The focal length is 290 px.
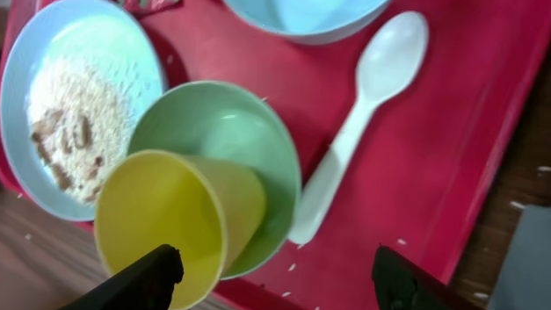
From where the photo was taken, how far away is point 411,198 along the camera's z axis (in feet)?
0.591

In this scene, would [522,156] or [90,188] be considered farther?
[90,188]

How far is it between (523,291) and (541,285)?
0.040 ft

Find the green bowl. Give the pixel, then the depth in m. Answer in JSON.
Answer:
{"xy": [225, 129], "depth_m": 0.213}

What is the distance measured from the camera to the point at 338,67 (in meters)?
0.191

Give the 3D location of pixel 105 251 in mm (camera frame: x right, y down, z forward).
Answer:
(-86, 49, 143)

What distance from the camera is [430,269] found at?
172 millimetres

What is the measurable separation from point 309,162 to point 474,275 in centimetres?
12.2

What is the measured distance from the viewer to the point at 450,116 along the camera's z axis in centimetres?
17.3

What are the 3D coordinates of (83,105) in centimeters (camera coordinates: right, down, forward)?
(-16.8, -4.3, 24.6)

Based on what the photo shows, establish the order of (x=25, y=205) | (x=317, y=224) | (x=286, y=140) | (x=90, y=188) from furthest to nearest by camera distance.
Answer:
(x=25, y=205) → (x=90, y=188) → (x=317, y=224) → (x=286, y=140)

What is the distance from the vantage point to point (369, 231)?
0.617 feet

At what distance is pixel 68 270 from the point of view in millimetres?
275

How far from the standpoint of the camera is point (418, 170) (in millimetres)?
178

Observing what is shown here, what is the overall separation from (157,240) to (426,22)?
208mm

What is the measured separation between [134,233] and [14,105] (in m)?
0.222

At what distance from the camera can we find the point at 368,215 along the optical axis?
18.8 centimetres

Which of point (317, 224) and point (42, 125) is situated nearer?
point (317, 224)
